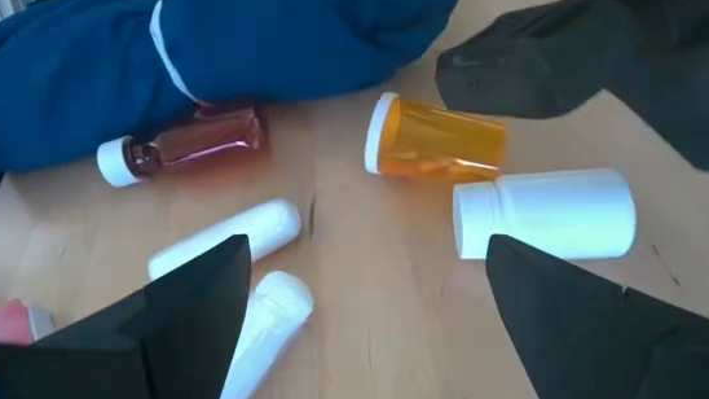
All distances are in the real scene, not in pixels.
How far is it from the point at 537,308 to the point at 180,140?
229 millimetres

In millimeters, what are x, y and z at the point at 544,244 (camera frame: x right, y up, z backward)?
(84, -20, -189)

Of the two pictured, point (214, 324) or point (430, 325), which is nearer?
point (214, 324)

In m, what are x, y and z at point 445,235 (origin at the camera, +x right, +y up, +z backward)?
(0.048, -0.019, -0.223)

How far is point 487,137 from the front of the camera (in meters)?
0.223

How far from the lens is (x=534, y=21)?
12.3 centimetres

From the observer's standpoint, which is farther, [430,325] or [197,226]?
[197,226]

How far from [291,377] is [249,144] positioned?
13.7 cm

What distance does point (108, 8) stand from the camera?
0.242 metres

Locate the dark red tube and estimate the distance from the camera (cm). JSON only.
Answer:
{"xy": [184, 147], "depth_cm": 25.3}

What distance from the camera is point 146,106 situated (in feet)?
0.839

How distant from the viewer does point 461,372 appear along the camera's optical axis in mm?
186

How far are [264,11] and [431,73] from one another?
123 millimetres

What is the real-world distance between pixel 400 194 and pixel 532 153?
3.15 inches

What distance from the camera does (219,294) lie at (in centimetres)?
8.1

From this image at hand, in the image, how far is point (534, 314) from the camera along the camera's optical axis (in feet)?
0.289

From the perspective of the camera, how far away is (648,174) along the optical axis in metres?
0.226

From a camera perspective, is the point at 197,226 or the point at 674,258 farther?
the point at 197,226
